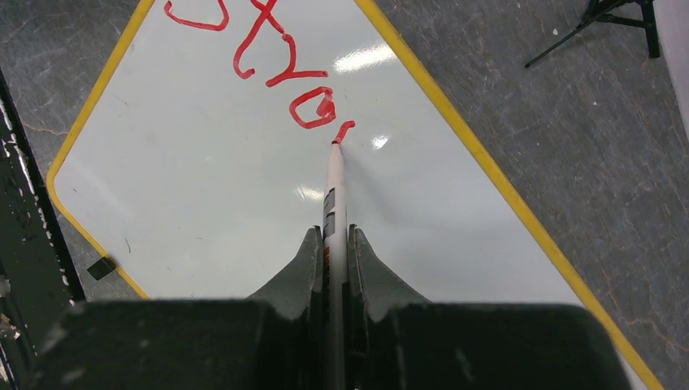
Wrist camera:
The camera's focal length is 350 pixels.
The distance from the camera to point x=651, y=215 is 43.3 cm.
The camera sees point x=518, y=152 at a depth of 39.6 cm.
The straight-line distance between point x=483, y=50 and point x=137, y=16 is 34.3 cm.
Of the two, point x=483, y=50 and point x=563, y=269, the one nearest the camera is point x=563, y=269.
